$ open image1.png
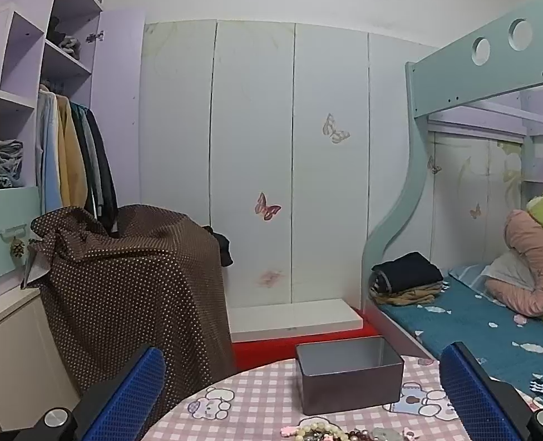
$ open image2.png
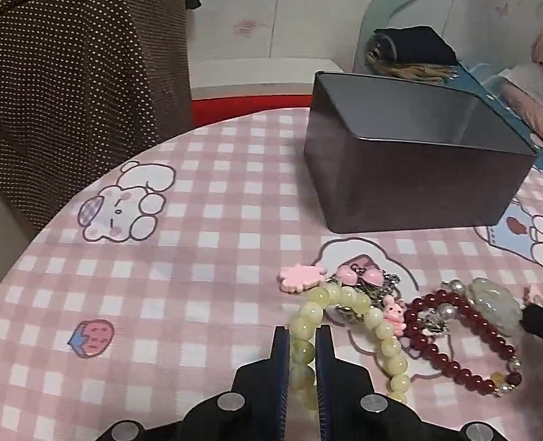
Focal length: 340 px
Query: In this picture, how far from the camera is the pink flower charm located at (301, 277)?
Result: approximately 0.18m
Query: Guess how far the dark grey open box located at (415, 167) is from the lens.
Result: approximately 0.18m
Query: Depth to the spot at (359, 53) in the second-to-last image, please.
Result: approximately 1.68m
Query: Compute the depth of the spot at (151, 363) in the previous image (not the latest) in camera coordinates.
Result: approximately 0.10m
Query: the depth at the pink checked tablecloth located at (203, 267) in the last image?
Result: approximately 0.19m
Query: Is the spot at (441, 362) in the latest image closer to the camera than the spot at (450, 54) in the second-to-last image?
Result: yes
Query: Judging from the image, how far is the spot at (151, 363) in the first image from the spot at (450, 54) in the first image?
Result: approximately 1.64m
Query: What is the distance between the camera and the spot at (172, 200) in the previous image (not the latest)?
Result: approximately 1.66m
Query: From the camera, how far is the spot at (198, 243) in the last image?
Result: approximately 0.20m
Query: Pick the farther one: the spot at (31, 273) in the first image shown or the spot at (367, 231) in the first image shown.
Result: the spot at (367, 231) in the first image shown
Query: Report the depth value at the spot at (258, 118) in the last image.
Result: approximately 0.31m
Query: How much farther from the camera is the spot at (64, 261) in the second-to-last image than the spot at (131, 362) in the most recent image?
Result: 0.75m
